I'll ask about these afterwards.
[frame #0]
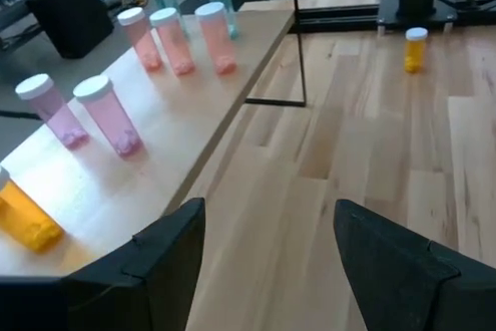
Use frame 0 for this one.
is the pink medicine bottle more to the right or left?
left
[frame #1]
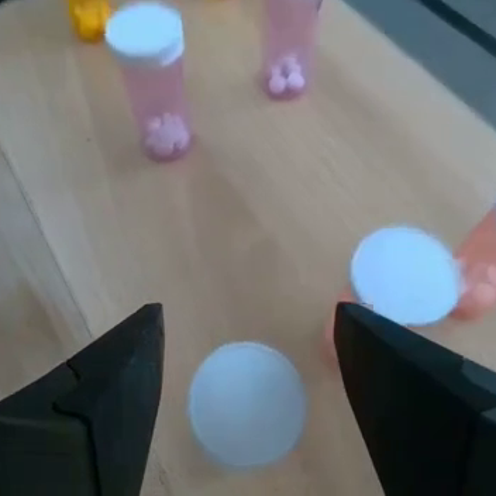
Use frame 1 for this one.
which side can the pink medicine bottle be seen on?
left
